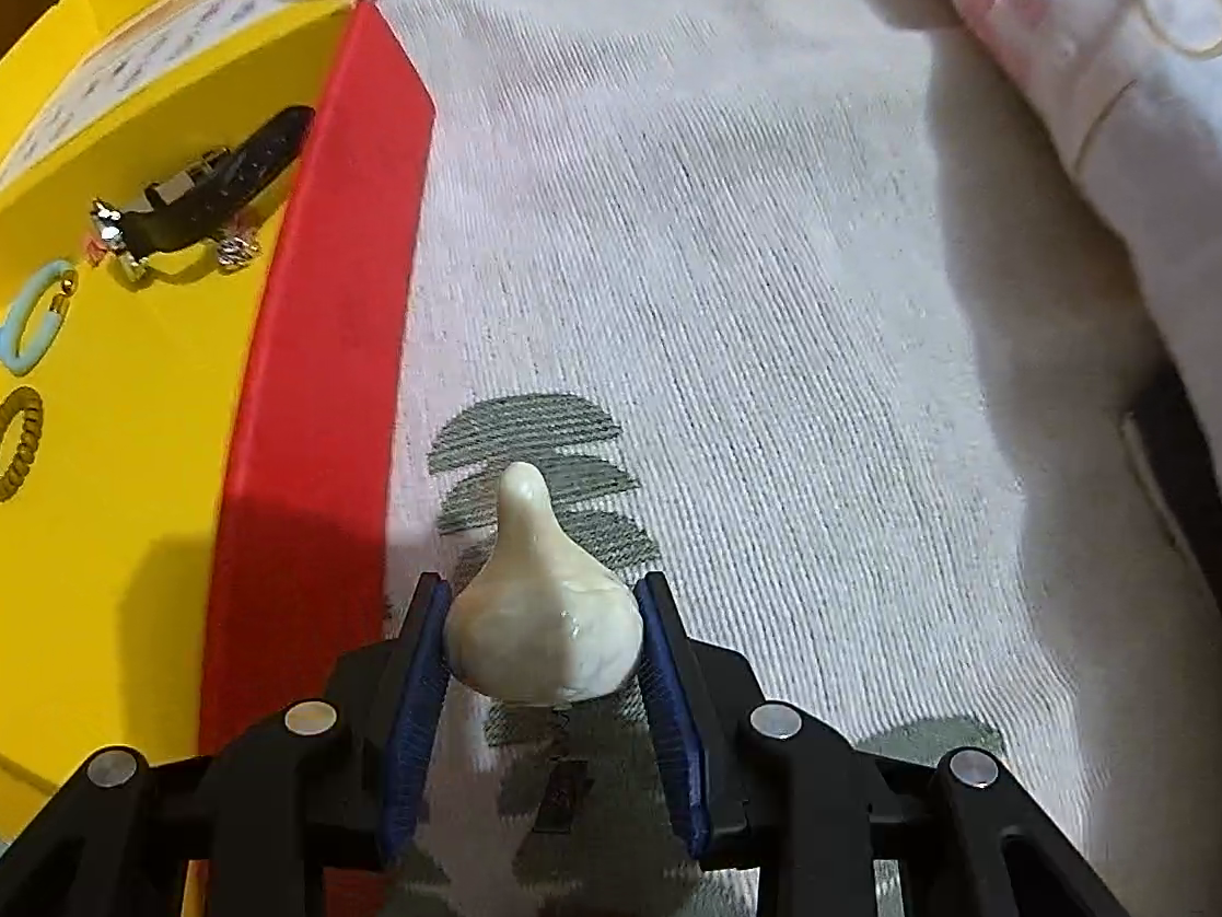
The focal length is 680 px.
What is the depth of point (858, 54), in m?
0.17
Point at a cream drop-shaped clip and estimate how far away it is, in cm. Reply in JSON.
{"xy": [542, 626], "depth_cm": 9.8}
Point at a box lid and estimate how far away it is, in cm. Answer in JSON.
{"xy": [191, 19], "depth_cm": 25.8}
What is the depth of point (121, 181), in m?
0.24
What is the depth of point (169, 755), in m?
0.16
